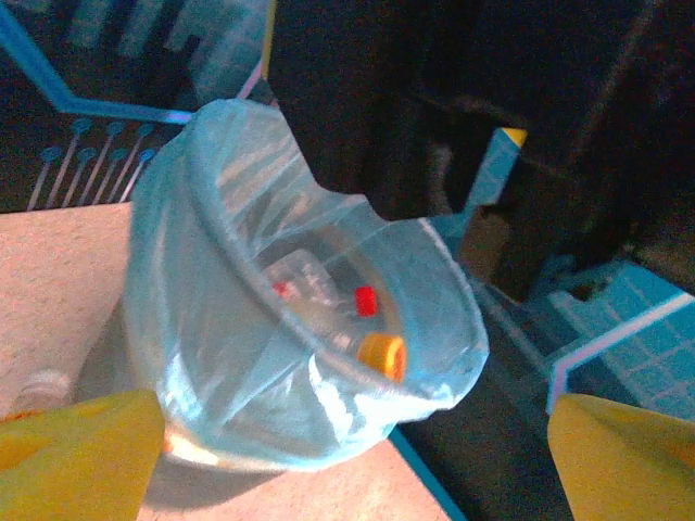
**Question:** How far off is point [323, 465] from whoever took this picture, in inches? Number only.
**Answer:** 10.7

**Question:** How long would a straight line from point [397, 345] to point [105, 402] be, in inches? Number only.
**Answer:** 6.7

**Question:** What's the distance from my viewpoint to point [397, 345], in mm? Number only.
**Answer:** 235

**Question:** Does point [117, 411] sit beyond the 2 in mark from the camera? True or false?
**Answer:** true

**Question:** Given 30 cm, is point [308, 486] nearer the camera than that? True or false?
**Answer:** false

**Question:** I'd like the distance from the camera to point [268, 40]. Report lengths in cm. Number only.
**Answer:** 8.7

